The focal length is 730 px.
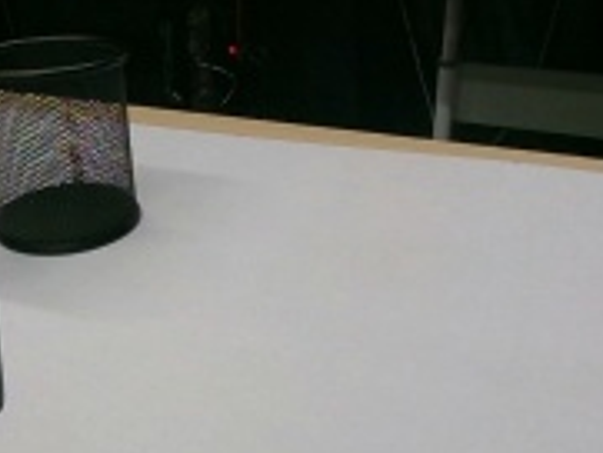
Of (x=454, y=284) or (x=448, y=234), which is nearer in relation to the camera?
(x=454, y=284)

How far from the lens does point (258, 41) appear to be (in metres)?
2.153

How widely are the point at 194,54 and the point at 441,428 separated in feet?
6.181

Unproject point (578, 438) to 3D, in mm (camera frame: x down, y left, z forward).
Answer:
(75, -98, 260)

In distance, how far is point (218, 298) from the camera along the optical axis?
34.2cm

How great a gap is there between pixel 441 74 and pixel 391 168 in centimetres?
130.8

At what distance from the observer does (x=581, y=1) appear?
2190 millimetres

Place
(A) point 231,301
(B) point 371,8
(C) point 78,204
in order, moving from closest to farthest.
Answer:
(A) point 231,301
(C) point 78,204
(B) point 371,8

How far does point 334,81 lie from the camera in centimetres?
210.6

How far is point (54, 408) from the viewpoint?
27.2 cm

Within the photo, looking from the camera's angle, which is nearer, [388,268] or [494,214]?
[388,268]

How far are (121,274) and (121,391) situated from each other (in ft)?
0.302

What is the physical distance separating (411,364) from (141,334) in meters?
0.117

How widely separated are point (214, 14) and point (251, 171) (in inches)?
66.75

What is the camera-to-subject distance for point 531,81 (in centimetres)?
172.2

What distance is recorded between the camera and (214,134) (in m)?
0.546

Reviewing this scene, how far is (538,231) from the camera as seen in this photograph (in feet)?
1.322

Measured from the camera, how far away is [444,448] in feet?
0.838

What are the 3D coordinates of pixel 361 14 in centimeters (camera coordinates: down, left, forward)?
(-58.2, -16.3, 200.3)

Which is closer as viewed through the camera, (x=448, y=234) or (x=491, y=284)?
(x=491, y=284)

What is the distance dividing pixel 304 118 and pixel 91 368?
1.926 m

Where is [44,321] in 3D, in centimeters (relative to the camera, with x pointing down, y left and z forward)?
(4.3, 11.7, 32.4)

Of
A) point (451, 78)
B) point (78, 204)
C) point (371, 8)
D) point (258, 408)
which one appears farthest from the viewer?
point (371, 8)
